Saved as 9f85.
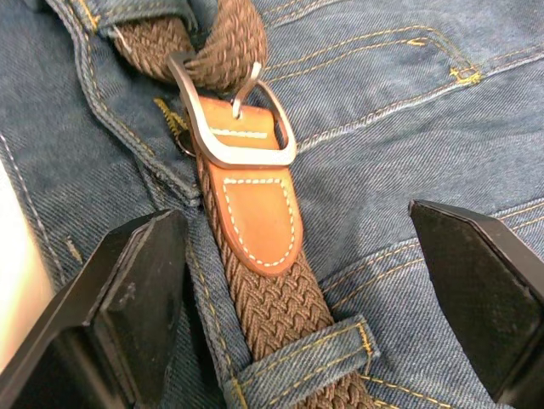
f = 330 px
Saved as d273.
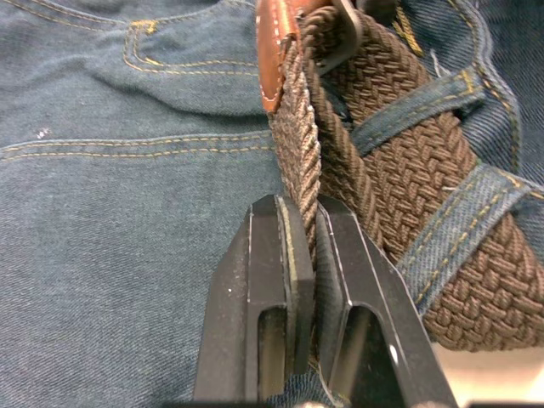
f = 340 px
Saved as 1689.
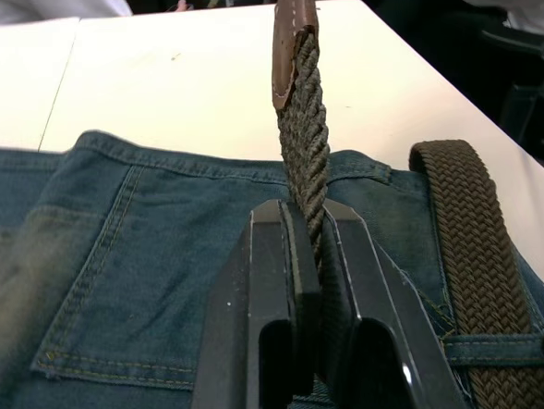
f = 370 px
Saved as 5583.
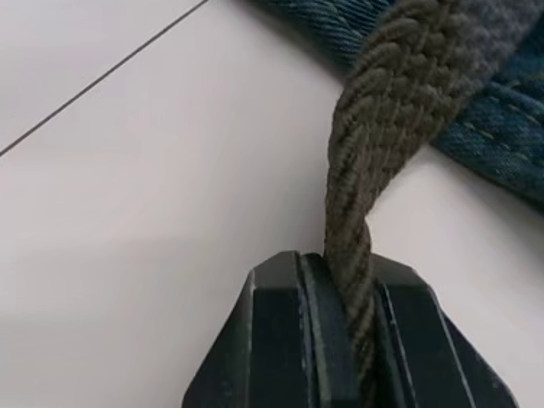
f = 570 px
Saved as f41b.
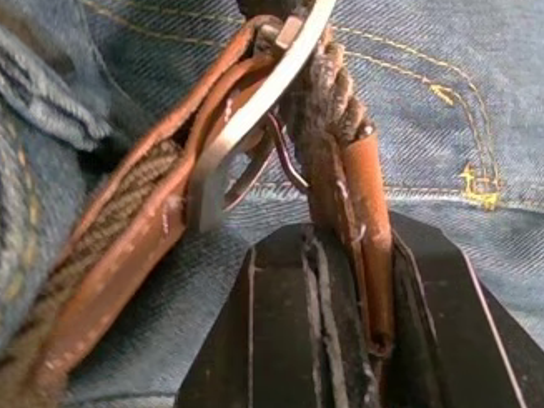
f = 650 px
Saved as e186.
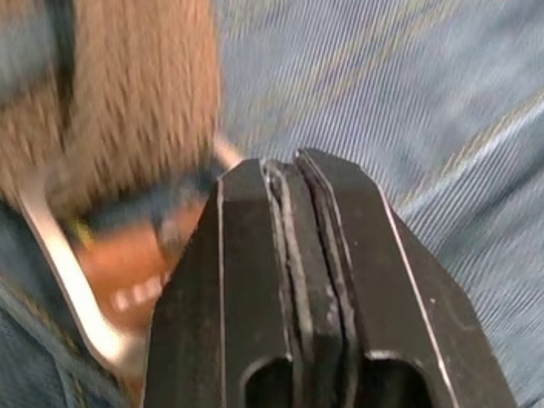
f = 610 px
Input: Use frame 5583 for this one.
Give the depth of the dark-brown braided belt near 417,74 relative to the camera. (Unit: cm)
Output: 9 cm.
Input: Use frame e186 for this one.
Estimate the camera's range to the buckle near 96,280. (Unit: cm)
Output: 10 cm.
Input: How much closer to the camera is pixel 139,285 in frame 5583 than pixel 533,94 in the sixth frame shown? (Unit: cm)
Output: 5 cm.
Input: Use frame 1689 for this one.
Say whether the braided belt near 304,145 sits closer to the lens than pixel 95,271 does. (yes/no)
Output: Yes.
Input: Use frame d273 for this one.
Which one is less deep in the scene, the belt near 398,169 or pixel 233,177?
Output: The belt near 398,169.
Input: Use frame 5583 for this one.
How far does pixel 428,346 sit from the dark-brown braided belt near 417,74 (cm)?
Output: 5 cm.
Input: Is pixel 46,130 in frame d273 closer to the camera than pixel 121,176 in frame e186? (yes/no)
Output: No.
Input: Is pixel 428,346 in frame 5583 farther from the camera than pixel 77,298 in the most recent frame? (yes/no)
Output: No.
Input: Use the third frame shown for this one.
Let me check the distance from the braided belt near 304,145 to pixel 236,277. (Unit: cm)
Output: 4 cm.
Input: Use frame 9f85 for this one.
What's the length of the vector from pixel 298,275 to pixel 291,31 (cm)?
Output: 11 cm.
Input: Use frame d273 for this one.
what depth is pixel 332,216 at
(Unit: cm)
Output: 7 cm.
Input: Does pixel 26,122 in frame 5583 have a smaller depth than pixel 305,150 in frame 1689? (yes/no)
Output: No.
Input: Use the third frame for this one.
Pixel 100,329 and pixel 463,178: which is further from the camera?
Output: Pixel 463,178.
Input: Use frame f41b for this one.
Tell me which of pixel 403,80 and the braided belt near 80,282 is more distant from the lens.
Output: Pixel 403,80.
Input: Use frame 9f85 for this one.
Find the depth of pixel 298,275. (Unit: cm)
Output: 10 cm.
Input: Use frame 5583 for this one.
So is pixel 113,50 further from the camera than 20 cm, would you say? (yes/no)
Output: No.
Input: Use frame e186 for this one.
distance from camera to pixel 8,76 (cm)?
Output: 11 cm.
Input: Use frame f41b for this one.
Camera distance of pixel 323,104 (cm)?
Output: 8 cm.
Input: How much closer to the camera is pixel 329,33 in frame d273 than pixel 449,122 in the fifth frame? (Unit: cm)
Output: 10 cm.
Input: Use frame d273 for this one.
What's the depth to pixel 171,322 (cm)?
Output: 12 cm.
